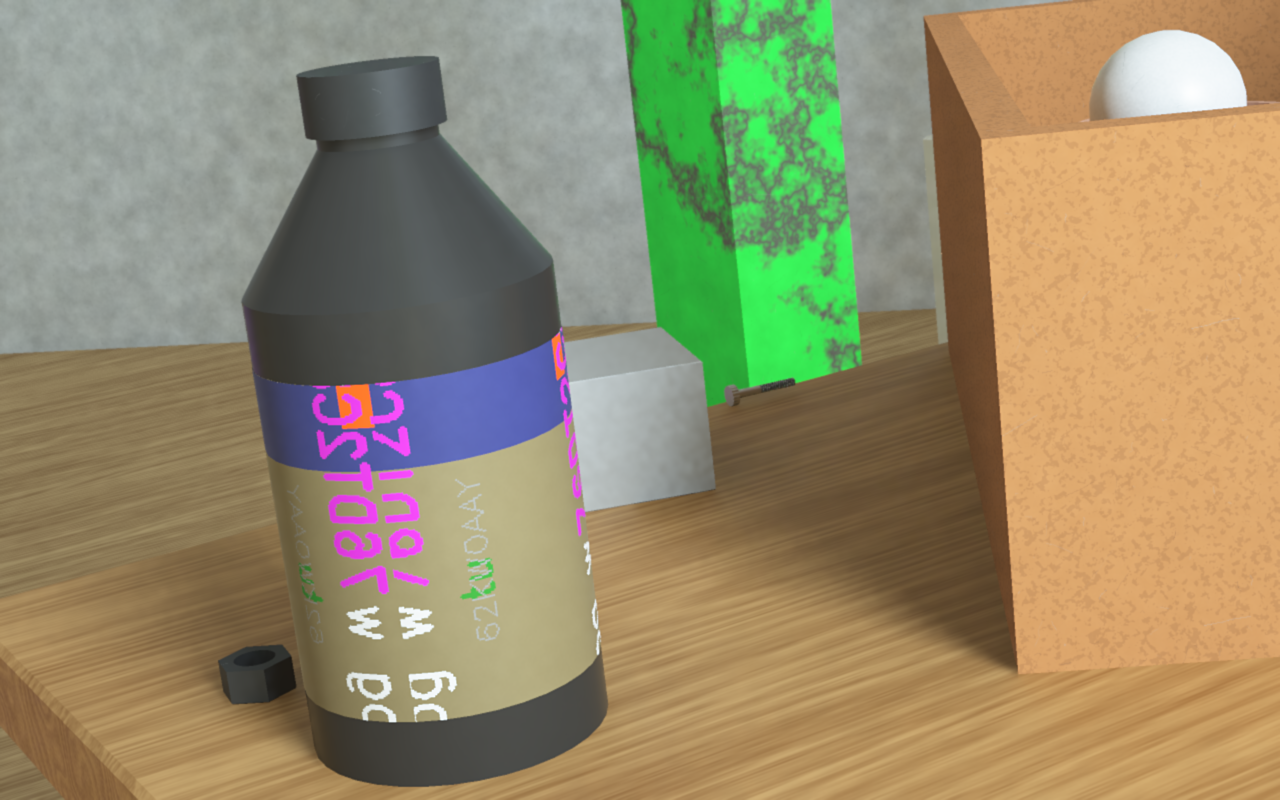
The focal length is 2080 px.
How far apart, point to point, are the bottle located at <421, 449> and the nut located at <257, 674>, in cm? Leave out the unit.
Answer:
10.3
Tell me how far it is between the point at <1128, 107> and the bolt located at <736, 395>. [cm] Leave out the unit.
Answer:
18.9
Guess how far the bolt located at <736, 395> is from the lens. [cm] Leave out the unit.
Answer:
70.6
